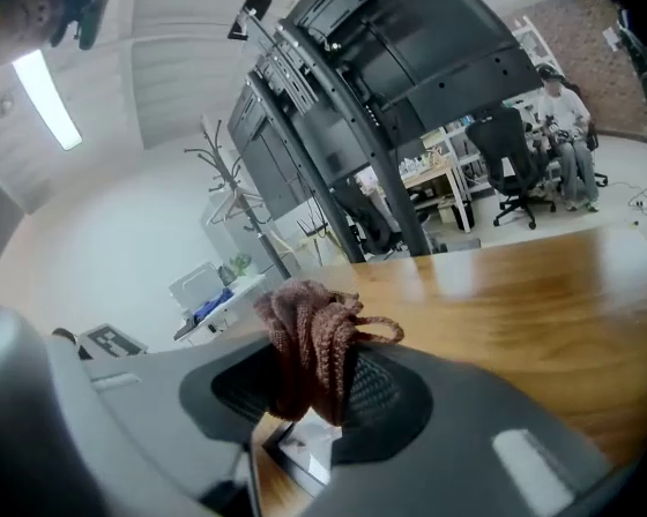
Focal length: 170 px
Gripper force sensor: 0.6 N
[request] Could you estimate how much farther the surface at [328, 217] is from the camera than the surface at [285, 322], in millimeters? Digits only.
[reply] 445
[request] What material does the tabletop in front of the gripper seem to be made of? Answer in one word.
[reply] Wood
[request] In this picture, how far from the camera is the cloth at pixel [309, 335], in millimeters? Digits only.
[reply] 82
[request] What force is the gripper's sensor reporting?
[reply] 0.6 N
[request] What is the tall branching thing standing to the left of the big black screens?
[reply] It looks like a coat rack with several branching hooks.
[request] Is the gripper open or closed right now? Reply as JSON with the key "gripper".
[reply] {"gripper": "closed"}
